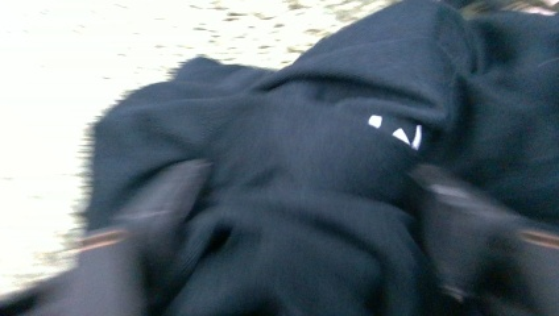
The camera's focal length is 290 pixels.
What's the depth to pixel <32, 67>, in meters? It's about 0.147 m away.
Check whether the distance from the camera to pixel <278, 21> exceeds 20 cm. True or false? False
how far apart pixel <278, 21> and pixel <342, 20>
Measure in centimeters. approx 3.2 cm
